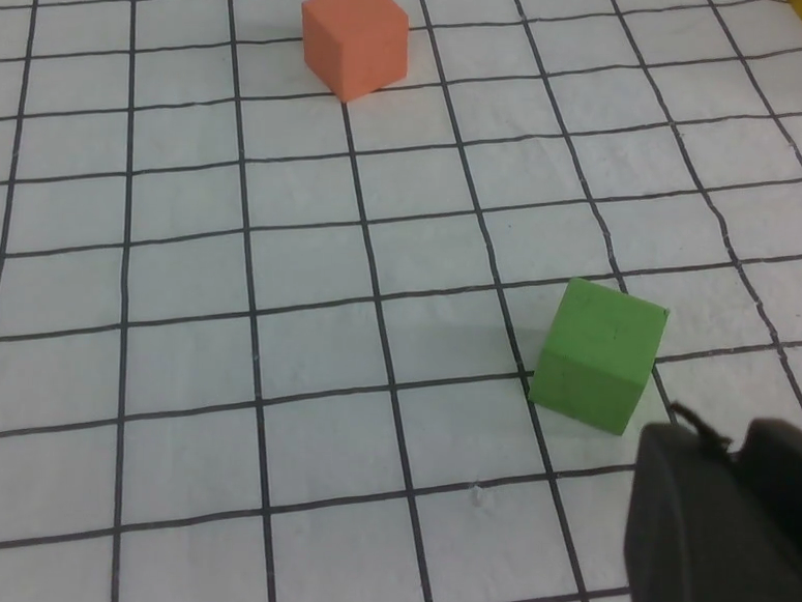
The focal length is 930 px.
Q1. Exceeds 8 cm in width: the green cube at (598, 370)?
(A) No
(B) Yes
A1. A

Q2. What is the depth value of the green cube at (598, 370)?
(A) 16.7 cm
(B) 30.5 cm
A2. B

